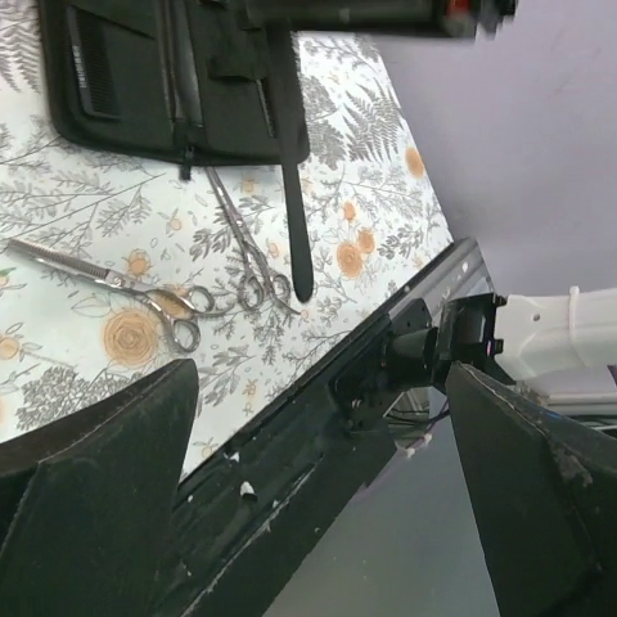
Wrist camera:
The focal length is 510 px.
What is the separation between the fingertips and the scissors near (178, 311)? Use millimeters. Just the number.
262
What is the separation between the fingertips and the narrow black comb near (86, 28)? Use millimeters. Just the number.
347
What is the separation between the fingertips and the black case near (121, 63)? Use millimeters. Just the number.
340
